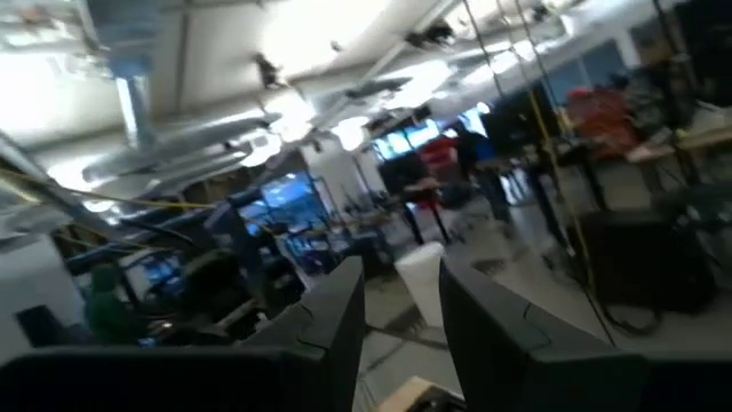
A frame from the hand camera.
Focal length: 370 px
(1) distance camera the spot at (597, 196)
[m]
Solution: 2.89
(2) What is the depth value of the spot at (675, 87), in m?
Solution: 2.30
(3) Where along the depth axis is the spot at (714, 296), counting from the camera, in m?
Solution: 1.93
